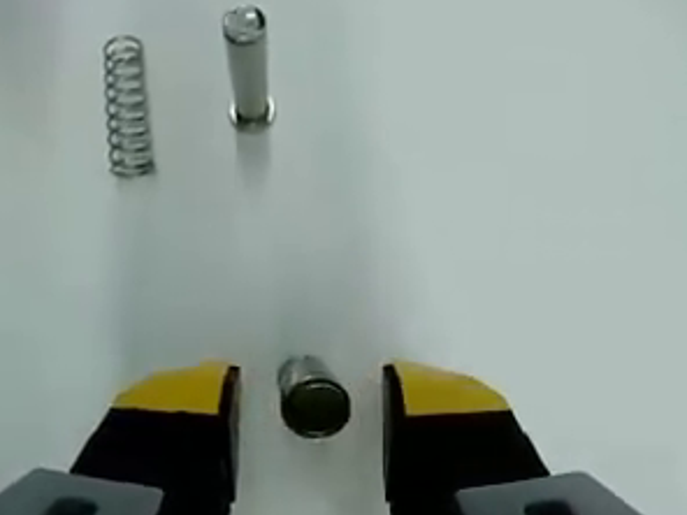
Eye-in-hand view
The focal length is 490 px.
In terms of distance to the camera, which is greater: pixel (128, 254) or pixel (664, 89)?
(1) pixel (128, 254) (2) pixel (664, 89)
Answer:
(2) pixel (664, 89)
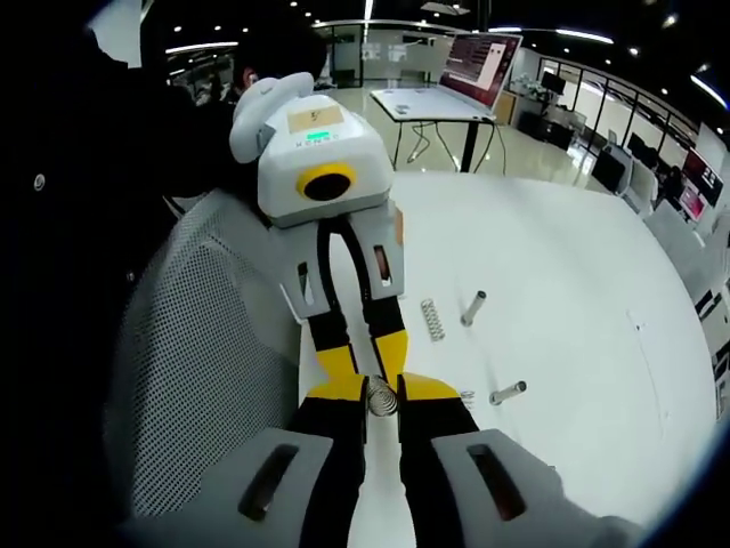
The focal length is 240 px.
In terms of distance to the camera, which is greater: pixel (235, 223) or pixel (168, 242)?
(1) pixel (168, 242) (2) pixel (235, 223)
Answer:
(2) pixel (235, 223)
